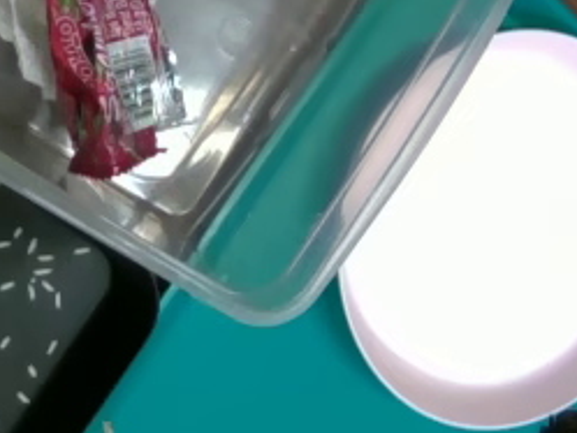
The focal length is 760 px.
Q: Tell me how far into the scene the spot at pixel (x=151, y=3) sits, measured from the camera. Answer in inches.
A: The depth is 10.5in.
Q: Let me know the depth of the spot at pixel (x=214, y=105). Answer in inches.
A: The spot at pixel (x=214, y=105) sits about 12.2in away.
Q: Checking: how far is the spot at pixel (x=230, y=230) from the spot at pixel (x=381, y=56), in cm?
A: Roughly 9.3cm.
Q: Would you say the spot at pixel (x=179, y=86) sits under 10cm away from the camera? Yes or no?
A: No
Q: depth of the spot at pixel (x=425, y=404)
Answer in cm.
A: It's about 36.2cm away.
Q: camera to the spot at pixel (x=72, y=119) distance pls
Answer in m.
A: 0.238m from the camera.
